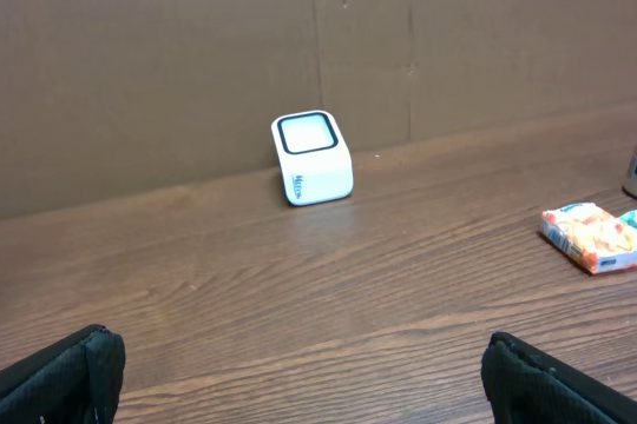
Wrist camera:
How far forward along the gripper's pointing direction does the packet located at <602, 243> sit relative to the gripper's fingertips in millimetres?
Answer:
Approximately 215 millimeters.
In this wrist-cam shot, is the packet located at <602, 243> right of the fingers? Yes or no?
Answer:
Yes.
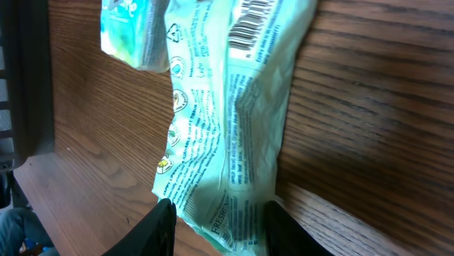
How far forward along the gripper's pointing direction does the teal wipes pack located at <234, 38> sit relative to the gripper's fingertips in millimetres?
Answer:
Approximately 18 millimeters.
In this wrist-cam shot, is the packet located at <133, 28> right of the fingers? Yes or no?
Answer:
No.
